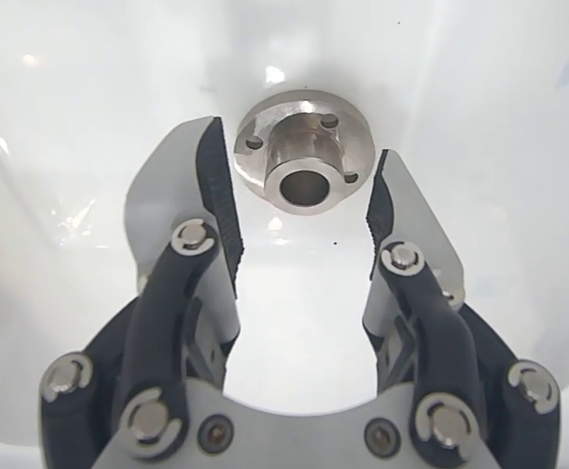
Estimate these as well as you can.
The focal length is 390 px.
the flanged hub at pixel 304,171 z-depth	14.5 cm.
measured depth of pixel 58,155	16.5 cm.
depth to pixel 568,88	13.5 cm.
pixel 95,382 range from camera	7.6 cm.
